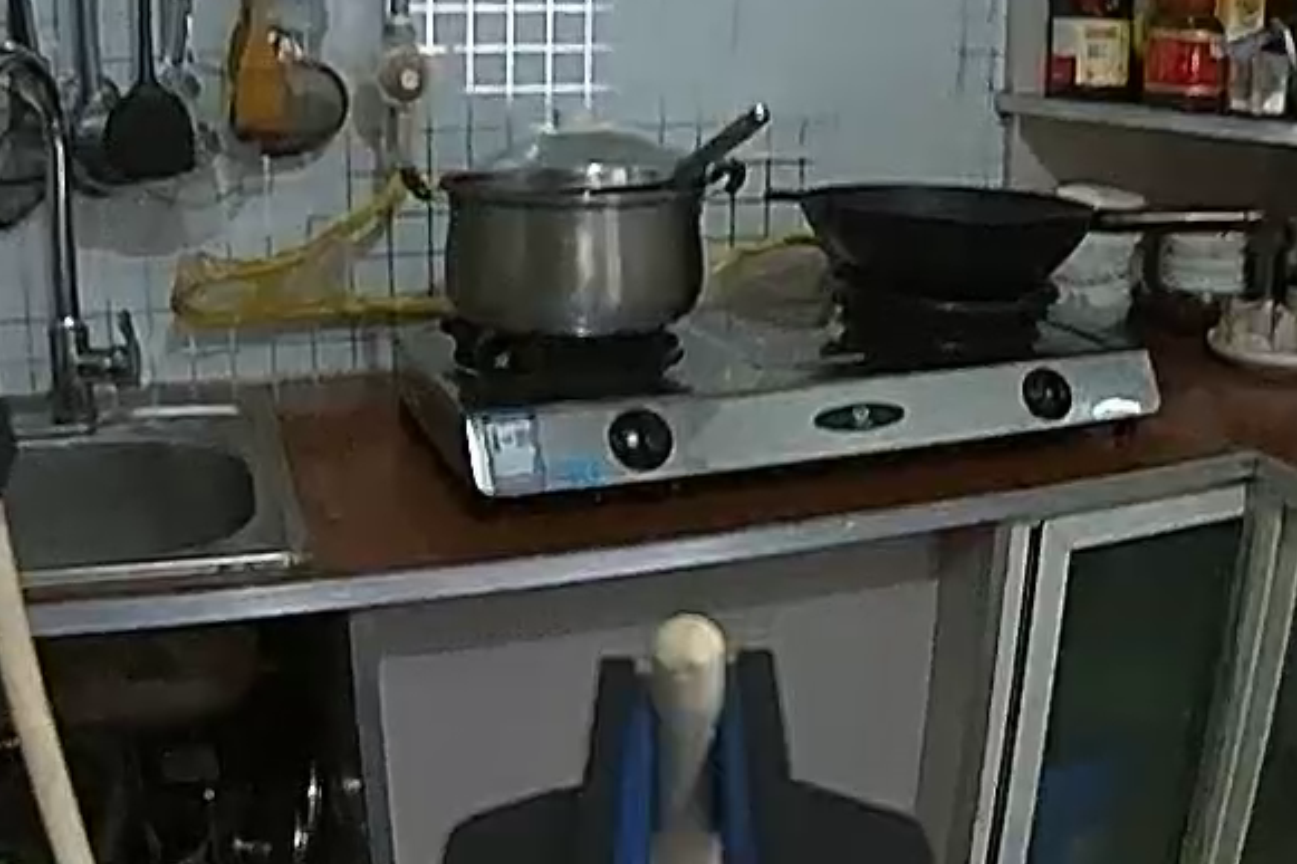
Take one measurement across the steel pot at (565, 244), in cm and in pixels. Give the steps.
Physical span ≈ 19.1 cm
Edge pixels: (596, 131), (623, 339)
Apparent span = √((623 − 596)² + (339 − 131)²) = 210 px
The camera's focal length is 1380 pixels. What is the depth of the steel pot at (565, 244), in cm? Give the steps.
Distance = focal length × physical span / apparent span = 1380 × 19.1 / 210 = 125.5 cm
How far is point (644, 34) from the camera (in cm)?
162.7
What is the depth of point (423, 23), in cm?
152.0
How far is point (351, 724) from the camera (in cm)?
107.8
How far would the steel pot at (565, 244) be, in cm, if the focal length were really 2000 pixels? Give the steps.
Distance = focal length × physical span / apparent span = 2000 × 19.1 / 210 = 181.9 cm
